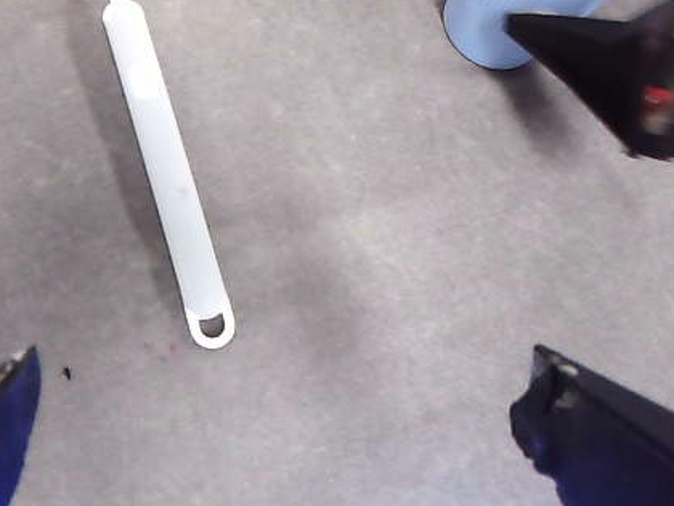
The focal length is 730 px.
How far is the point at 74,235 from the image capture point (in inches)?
12.13

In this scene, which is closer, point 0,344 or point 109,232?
point 0,344

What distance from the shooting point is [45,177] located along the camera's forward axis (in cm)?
31.4

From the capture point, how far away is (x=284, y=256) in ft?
1.082

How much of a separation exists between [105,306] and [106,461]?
0.205 ft

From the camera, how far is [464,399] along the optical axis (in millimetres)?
328

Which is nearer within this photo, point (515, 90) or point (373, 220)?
point (373, 220)

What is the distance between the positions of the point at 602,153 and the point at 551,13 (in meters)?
0.087

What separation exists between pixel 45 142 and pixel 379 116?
162 millimetres

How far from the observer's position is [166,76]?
1.137 ft

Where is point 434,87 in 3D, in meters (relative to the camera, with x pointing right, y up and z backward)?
(0.051, 0.087, -0.384)

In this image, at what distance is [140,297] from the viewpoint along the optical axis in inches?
12.06

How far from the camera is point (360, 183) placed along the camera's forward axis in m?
0.353

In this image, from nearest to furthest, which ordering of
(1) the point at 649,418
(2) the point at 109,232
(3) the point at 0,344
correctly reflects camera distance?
(1) the point at 649,418 → (3) the point at 0,344 → (2) the point at 109,232

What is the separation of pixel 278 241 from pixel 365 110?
0.087 meters

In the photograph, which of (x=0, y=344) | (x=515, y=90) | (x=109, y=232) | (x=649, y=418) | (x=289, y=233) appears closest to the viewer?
(x=649, y=418)

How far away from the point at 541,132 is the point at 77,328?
253mm

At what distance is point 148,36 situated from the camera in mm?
331

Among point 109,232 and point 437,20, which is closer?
point 109,232

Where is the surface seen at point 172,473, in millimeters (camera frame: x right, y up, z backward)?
(-20, -26, -87)

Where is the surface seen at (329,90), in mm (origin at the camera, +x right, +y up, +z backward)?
(-4, 82, -367)

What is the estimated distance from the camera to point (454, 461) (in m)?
0.317

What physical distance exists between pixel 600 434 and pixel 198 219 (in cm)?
23.8
